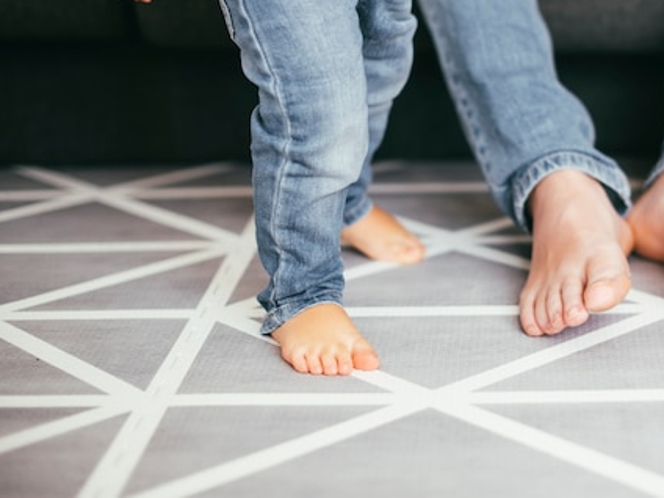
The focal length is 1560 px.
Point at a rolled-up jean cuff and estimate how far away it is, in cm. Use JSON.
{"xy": [569, 163], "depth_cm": 164.5}
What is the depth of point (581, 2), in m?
1.879
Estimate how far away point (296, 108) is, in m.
1.418
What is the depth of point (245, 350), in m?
1.504
